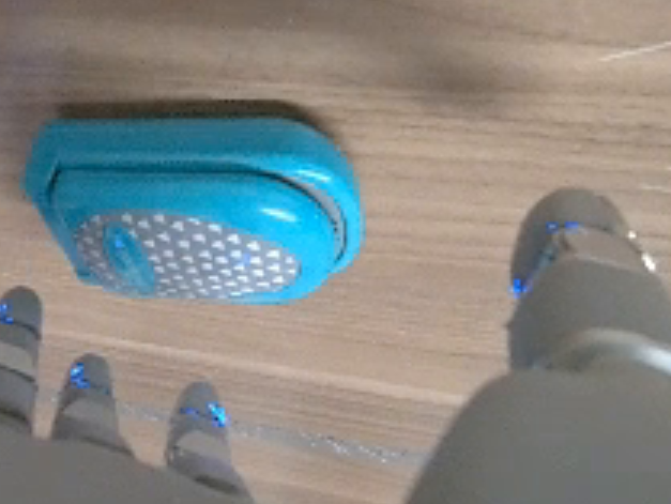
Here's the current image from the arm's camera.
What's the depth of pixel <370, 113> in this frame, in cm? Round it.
~18 cm
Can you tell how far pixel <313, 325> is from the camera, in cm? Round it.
~27 cm
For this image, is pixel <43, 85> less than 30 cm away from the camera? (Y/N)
Y
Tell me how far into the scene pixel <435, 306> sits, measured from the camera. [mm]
~250 mm
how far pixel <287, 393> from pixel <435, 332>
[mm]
~88 mm
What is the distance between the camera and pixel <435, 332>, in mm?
~265 mm
